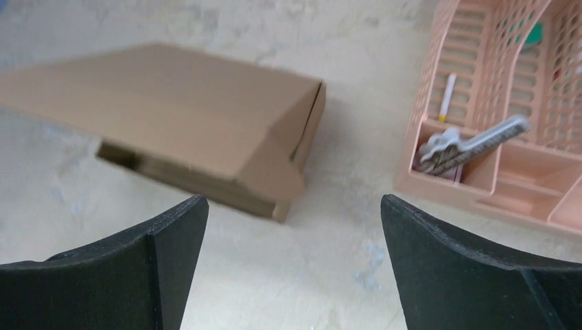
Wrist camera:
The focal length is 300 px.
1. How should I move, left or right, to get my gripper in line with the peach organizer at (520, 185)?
Right
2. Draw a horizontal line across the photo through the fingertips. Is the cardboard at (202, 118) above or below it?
Above
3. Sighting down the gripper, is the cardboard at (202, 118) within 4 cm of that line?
No
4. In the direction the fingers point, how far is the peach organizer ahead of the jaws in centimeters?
10.8 cm
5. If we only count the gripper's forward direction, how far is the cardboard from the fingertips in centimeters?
9.7 cm
